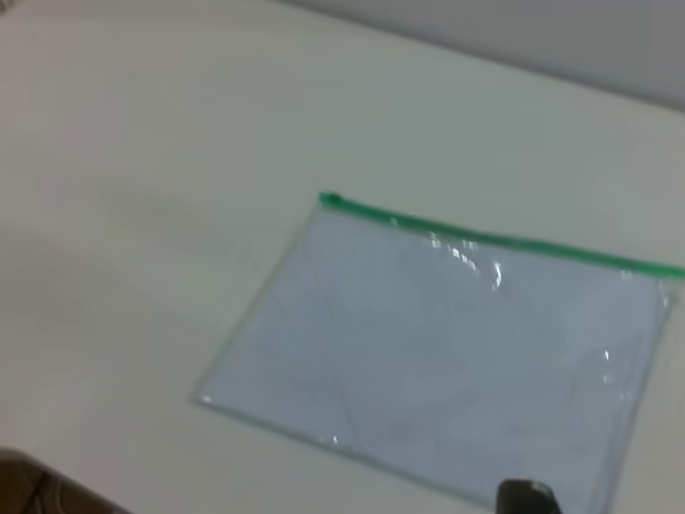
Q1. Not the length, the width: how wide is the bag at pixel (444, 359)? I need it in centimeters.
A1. 30.8 cm

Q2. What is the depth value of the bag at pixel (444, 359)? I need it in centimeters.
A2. 63.8 cm

